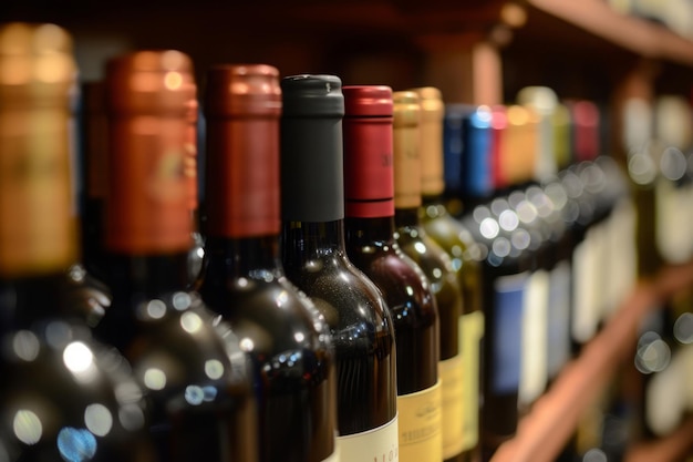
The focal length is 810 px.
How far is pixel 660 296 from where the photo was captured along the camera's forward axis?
200 centimetres

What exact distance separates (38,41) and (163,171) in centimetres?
7

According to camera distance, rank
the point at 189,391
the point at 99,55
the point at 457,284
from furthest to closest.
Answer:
1. the point at 99,55
2. the point at 457,284
3. the point at 189,391

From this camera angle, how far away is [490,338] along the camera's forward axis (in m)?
0.93

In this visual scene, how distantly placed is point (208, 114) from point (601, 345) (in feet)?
4.08

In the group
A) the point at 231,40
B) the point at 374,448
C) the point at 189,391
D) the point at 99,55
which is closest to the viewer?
the point at 189,391

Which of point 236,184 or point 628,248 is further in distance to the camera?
point 628,248

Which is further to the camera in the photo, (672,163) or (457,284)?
(672,163)

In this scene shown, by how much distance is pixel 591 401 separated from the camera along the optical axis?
139 cm

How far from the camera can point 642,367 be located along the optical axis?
225 cm

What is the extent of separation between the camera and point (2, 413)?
29cm

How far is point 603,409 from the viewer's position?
2100 mm

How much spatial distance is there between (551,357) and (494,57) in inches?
17.5

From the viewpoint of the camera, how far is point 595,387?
139 centimetres

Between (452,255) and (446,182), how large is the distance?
10cm

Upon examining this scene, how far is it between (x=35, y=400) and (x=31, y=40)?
13cm

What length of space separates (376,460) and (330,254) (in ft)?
0.44

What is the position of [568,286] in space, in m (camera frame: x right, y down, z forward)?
(0.35, 0.09, 1.28)

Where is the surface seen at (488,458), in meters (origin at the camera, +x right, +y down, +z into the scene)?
(0.16, 0.25, 0.90)

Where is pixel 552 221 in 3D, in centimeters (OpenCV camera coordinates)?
(31, -1, 120)

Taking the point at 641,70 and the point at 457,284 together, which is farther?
the point at 641,70

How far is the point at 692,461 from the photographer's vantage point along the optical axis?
96.9 inches

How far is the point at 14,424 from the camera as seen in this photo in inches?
11.5
